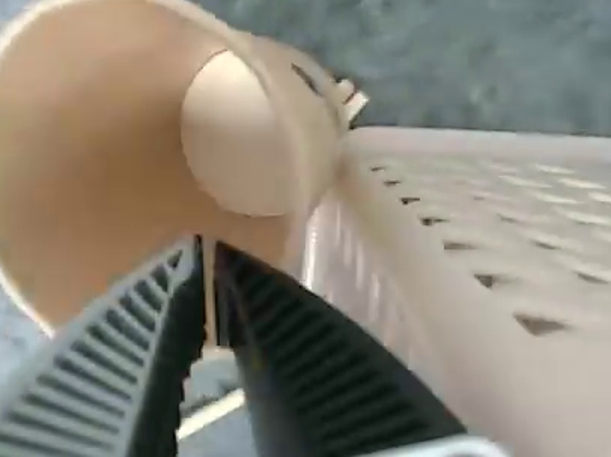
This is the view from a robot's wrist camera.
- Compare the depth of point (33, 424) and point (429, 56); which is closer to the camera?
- Point (33, 424).
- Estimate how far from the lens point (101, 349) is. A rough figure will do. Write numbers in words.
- Ten centimetres.
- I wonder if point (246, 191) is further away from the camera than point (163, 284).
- Yep.
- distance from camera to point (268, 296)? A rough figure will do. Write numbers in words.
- Eleven centimetres.
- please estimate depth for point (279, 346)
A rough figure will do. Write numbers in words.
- Ten centimetres.
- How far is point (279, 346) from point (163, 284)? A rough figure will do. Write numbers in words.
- Three centimetres.
